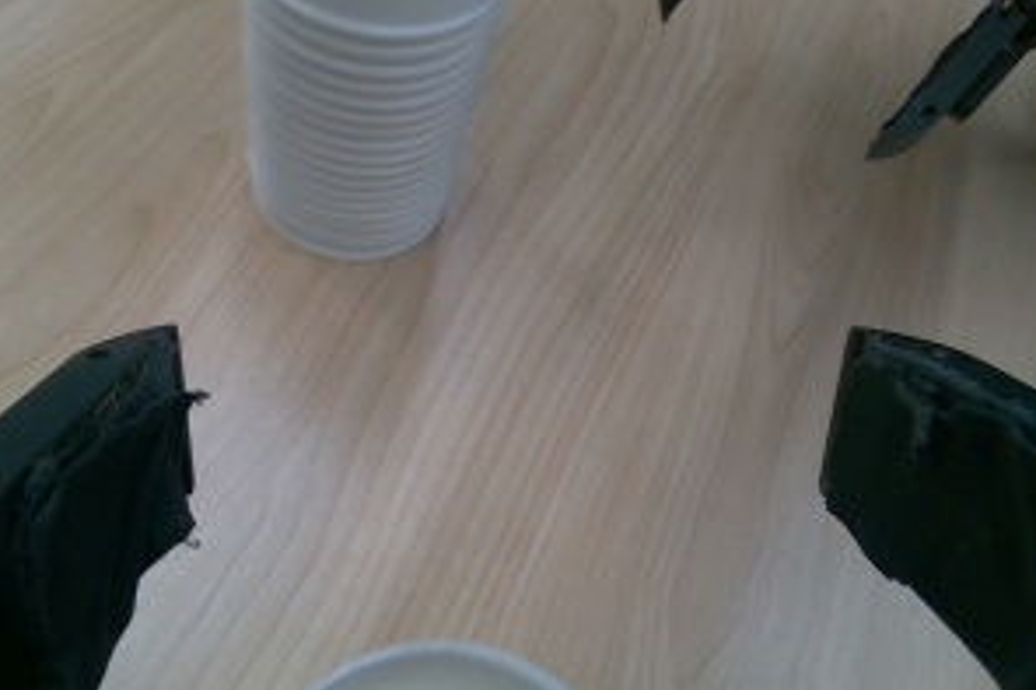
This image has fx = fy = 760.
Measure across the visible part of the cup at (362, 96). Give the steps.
True size ~ 6.7 cm
Edge pixels: (250, 96), (474, 96)
Size in pixels = 474 - 250 = 224 px
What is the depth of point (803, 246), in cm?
30.9
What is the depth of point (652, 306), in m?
0.281
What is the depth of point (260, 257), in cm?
26.3
